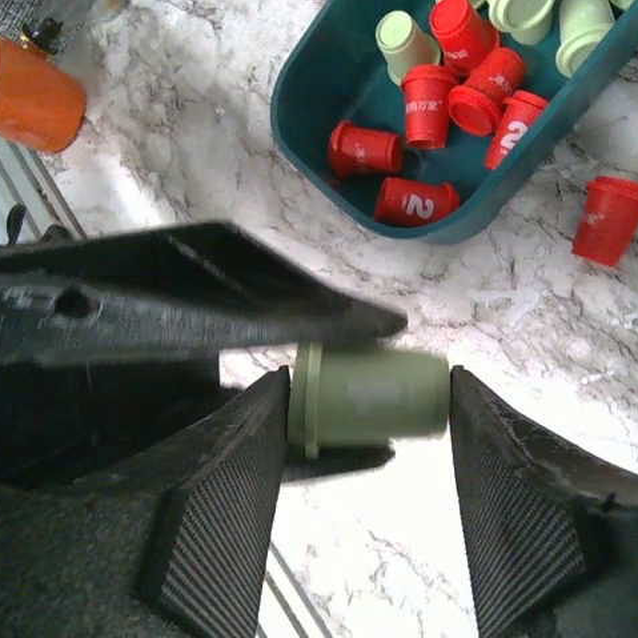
Does the extended centerline of the gripper come within 2.2 centimetres of the dark teal storage basket at (x=334, y=79)? Return a boolean.
False

Is the dark teal storage basket at (x=334, y=79) still farther away than 60 centimetres along the line the tool tip is pointing? Return a boolean.
False

